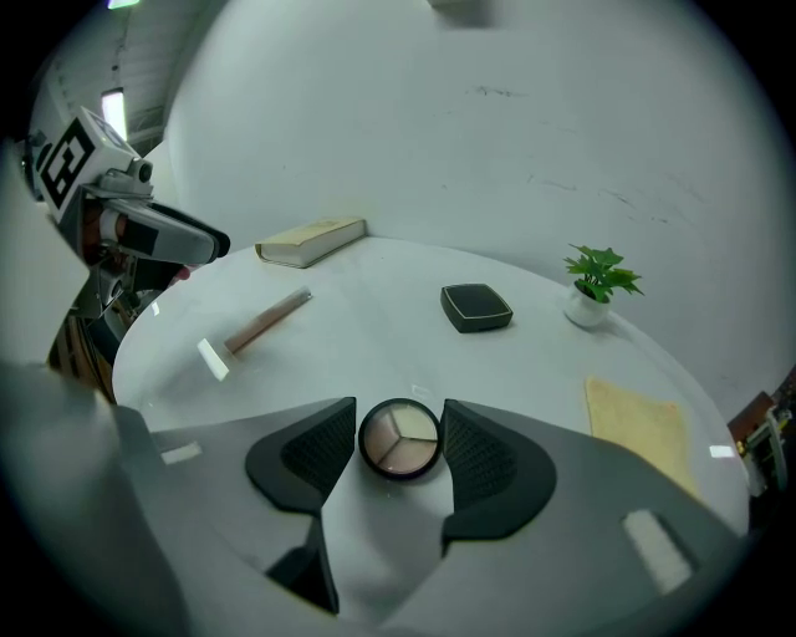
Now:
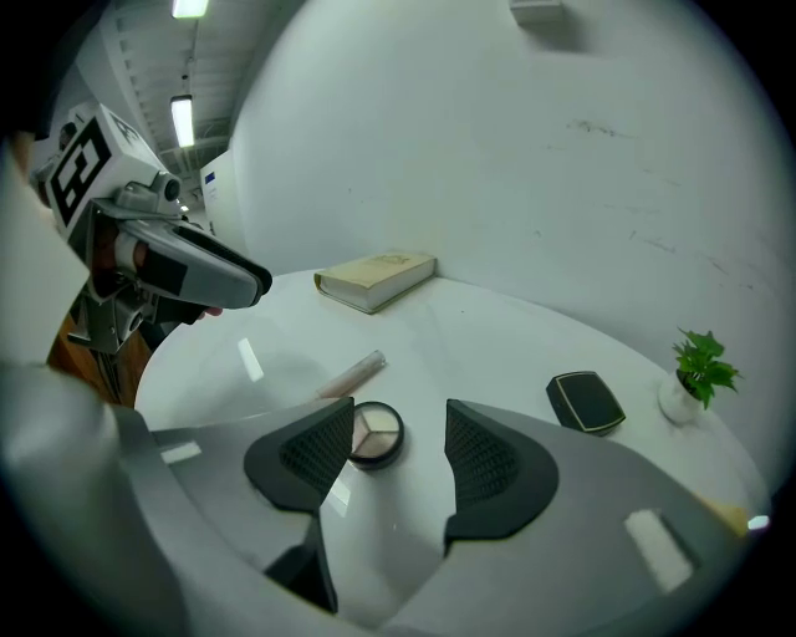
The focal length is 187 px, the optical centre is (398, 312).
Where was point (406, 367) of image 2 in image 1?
[328, 298]
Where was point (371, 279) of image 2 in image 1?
[302, 238]
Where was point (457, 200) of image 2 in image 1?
[376, 166]
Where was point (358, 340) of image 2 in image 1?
[293, 287]
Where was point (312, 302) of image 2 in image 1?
[256, 270]
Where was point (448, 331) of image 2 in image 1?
[366, 272]
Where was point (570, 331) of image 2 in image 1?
[477, 265]
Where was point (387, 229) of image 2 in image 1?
[320, 199]
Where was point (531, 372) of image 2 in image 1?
[431, 292]
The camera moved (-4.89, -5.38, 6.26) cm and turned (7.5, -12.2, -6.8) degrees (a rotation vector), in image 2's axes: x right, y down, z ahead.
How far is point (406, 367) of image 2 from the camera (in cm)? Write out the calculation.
Same point in image 1: (328, 298)
Lens distortion: small
With the camera's turn undone = (328, 298) rotated by (-7.5, 12.2, 6.8) degrees = (371, 317)
Disparity in y = 317 - 367 = -50 px
Pixels from centre = 317 - 312 = 5 px
Depth = (focal length · move down - pixels from centre · move ahead) / disparity = (187 · (-5.38) - 5 · 6.26) / (-50) = (-1006.06 - 31.3) / (-50) = -1037.36 / (-50) = 20.7 cm
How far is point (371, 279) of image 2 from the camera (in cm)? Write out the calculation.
Same point in image 1: (302, 238)
Lens distortion: too large to triangulate
Depth ≈ 29.3 cm
